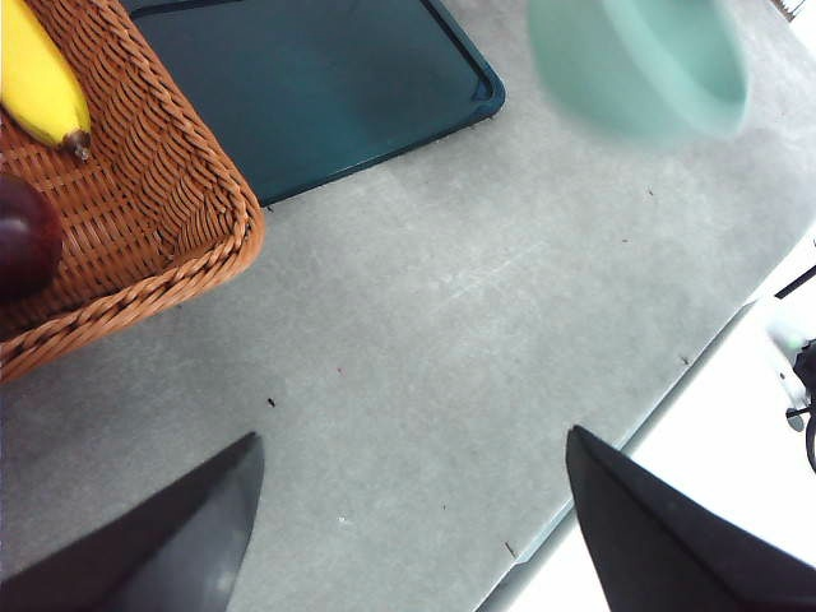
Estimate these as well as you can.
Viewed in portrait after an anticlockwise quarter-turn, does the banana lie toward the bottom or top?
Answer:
bottom
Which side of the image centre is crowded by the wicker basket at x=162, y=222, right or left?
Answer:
left
